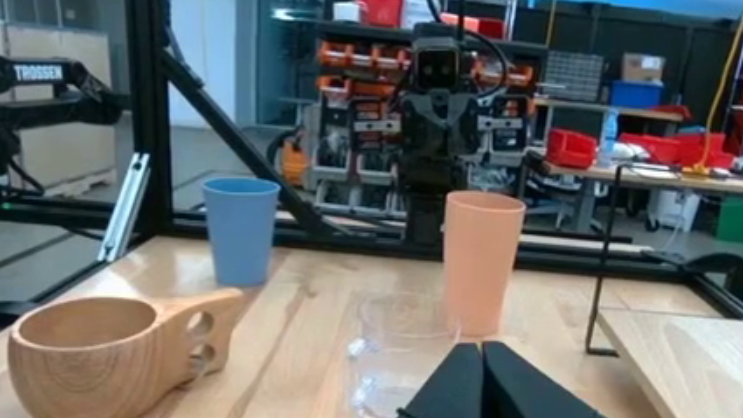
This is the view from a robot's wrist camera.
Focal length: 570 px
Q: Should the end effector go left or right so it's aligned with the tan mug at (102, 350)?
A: left
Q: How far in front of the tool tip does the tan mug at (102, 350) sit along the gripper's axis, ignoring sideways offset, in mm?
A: 203 millimeters
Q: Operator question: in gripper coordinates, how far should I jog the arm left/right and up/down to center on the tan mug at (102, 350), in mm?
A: left 204 millimeters / down 110 millimeters
